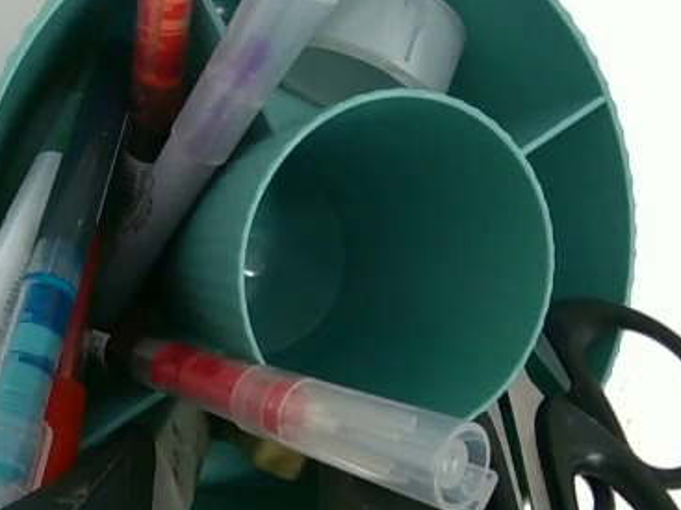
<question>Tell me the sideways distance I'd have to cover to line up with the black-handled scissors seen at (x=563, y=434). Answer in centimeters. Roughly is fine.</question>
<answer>right by 7 centimeters</answer>
